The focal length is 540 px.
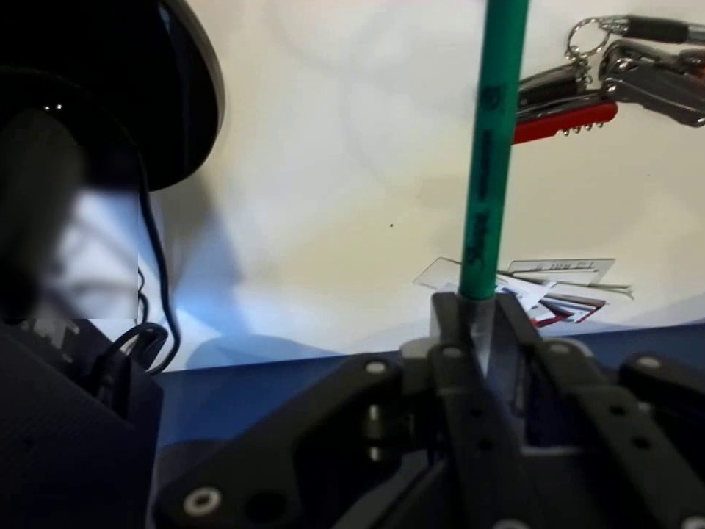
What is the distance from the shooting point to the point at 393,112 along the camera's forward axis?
1.207 feet

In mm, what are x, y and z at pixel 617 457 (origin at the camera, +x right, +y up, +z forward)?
(42, -30, 83)

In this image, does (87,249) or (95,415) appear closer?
(95,415)

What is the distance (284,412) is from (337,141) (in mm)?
307

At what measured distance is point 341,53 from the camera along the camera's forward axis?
33.0 cm

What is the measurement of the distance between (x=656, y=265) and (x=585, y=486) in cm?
52.6

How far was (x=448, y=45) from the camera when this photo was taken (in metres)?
0.326

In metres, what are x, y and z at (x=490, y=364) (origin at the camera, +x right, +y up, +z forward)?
(0.042, -0.030, 0.161)

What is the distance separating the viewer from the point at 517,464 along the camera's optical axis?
81mm

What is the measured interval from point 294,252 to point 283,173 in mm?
106

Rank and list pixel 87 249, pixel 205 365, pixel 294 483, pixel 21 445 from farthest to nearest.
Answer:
1. pixel 205 365
2. pixel 87 249
3. pixel 21 445
4. pixel 294 483

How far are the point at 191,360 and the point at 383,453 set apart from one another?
622mm

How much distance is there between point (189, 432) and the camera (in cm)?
69.9

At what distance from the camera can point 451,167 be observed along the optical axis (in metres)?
0.413

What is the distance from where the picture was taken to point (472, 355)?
12.5 centimetres

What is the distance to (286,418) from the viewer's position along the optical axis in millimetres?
103

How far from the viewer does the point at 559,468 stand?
9.0 cm

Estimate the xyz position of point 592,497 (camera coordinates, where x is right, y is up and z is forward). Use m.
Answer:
(0.038, -0.037, 0.083)

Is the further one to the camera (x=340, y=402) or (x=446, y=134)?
(x=446, y=134)

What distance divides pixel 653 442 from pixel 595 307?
21.81 inches

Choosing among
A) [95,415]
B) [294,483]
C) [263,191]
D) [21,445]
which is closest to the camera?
[294,483]

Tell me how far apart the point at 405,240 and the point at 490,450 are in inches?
16.10

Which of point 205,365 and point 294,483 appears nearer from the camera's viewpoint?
point 294,483
